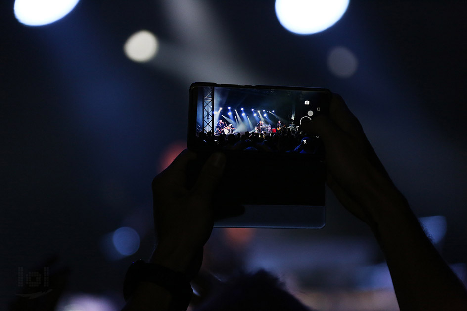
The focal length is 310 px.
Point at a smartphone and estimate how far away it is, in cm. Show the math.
Pixel: (262, 152)
Edge pixels: (224, 84), (303, 227)
Size in pixels = √((303 − 224)² + (227 − 84)²) = 163 px
True size ≈ 18.0 cm
Distance = focal length × true size ÷ size in pixels = 310 × 18.0 ÷ 163 = 34.2 cm
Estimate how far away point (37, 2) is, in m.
0.40
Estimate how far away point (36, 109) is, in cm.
39.9
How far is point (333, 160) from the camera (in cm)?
31.0
